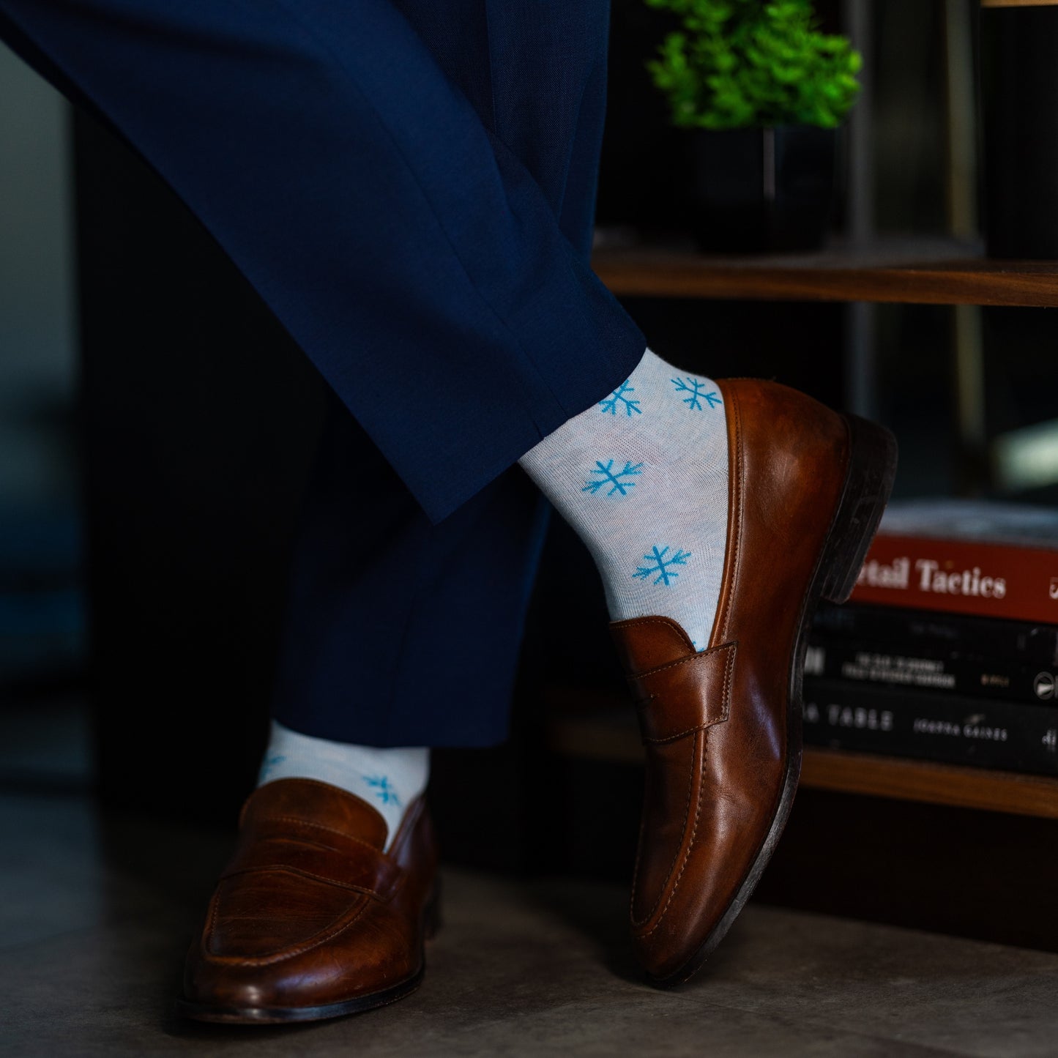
Query: Which one is closer to the lens, pixel (x=495, y=422) or the black plant pot, in this image? Reply in plain English.
Result: Pixel (x=495, y=422) is the nearer one.
Query: Are the camera and the white sock at (x=648, y=493) separated by more than 3000 millimetres? Return a boolean.
Result: False
Query: Give the 3D distance separating the loafer sole at (x=297, y=1010) and the black plant pot at (x=762, y=187). Report lengths in mm. A rough figure will do. Reply in plain English.
Result: Around 488 millimetres.
Query: Need the farther of pixel (x=761, y=364) and the brown leather loafer at (x=743, y=667) from the camera. Reply in plain English.
Result: Pixel (x=761, y=364), I'd say.
Query: Say the depth of the shoe heel at (x=858, y=506). Report lengths in mm. A rough figure will do. Reply in plain English.
Result: 1160 millimetres, roughly.
Query: How far is the white sock at (x=648, y=493) located from the shoe heel at (x=858, y=506)? Report lengths in mm. A rough figure will do. Reply in plain English.
Result: approx 114 millimetres
Query: Please tell me the depth of the loafer sole at (x=297, y=1010) as seen from the camera. Report lengths in mm. A rough figure will do. Reply in plain English.
Result: About 1093 millimetres from the camera.
